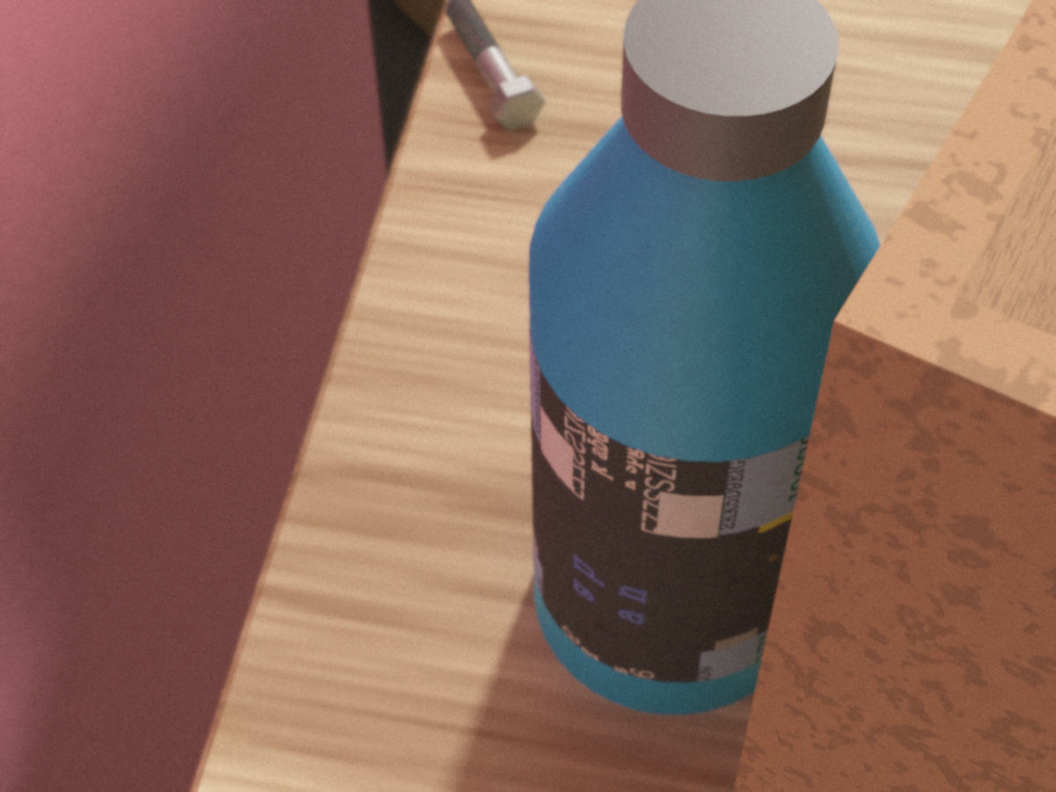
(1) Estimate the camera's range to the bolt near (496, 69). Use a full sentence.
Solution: Seen from the camera, the bolt near (496, 69) lies at a depth of 45.1 cm.
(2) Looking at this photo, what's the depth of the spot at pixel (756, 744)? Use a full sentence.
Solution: The spot at pixel (756, 744) is at a depth of 20.1 cm.
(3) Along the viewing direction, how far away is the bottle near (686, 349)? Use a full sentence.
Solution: The depth of the bottle near (686, 349) is 26.3 cm.
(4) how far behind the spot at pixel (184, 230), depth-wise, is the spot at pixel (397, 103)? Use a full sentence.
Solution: The additional distance from the camera to the spot at pixel (397, 103), beyond the spot at pixel (184, 230), is 83.7 cm.
